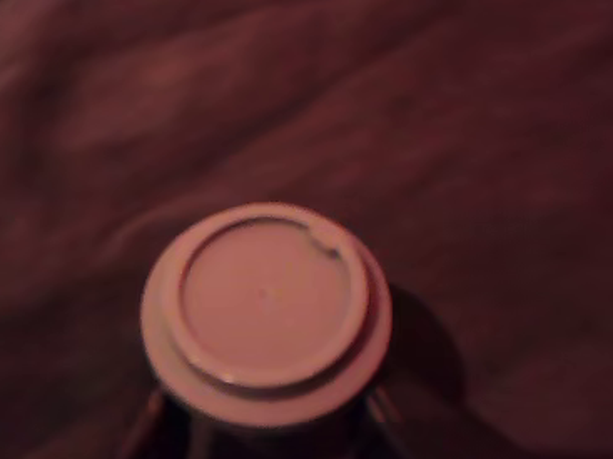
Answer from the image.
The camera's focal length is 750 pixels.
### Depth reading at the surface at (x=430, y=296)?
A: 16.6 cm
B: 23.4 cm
A

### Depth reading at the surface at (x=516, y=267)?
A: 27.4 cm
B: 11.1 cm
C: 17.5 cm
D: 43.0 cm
C

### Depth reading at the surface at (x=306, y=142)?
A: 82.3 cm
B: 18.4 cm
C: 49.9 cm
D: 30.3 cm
B

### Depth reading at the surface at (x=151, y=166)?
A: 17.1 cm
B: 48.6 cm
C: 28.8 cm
A

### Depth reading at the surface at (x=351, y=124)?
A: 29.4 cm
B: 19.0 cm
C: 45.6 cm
B

